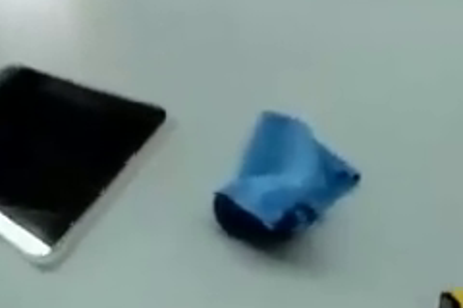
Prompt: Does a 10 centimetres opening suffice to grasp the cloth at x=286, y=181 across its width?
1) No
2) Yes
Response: 2)

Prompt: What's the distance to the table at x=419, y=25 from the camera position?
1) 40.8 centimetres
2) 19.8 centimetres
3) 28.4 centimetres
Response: 1)

